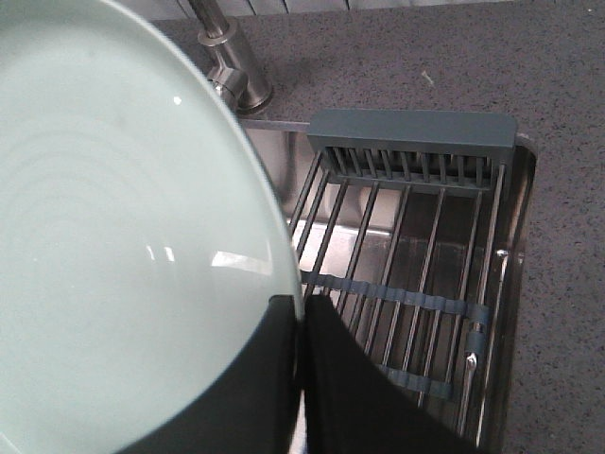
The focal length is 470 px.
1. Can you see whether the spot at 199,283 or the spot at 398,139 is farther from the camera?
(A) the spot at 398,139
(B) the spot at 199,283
(A)
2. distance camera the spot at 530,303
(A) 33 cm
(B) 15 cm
(A)
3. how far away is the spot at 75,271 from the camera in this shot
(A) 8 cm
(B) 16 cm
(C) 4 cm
(B)
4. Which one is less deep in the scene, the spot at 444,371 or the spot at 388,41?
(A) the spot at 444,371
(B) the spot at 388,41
(A)
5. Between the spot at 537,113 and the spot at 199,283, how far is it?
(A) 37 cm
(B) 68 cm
(A)
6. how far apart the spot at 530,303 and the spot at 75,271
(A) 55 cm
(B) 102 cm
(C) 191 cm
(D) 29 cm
(D)
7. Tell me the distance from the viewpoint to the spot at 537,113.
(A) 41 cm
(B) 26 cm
(A)
